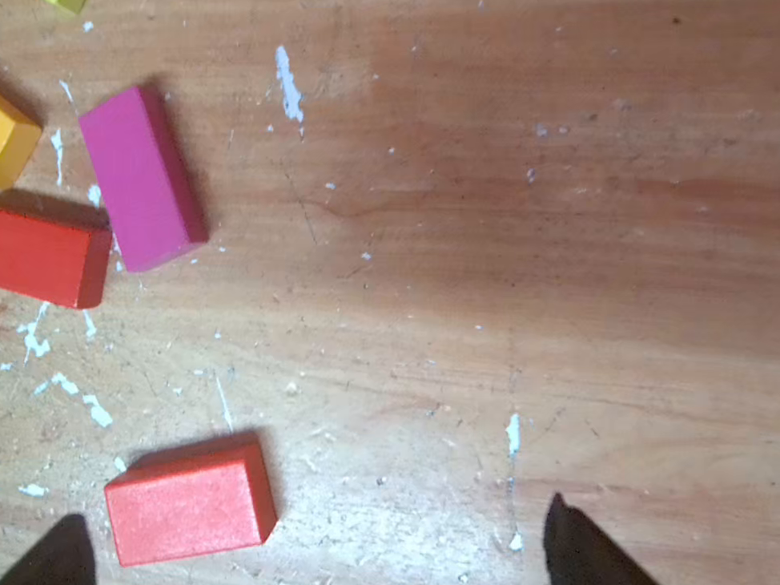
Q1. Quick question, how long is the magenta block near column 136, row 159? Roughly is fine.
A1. 0.06 m

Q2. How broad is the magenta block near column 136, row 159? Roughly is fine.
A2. 0.03 m

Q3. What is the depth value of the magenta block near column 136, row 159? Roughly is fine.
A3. 0.20 m

